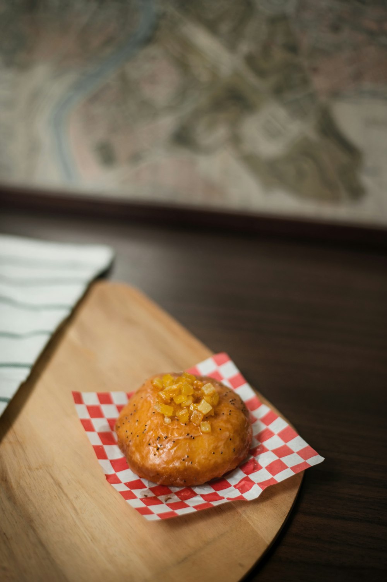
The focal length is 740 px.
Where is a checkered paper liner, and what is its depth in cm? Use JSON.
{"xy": [233, 486], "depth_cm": 51.6}
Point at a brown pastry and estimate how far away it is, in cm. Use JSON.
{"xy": [184, 429], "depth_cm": 51.8}
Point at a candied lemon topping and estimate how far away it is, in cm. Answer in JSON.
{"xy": [185, 400], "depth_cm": 52.5}
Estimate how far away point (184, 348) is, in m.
0.661
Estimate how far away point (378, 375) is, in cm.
65.6
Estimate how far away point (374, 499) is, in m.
0.524
